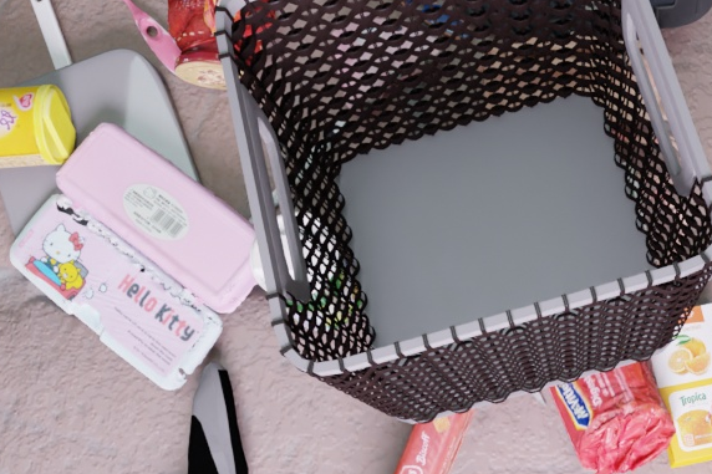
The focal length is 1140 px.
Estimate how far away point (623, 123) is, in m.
0.909
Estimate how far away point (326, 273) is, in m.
0.869
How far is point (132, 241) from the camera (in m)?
0.922
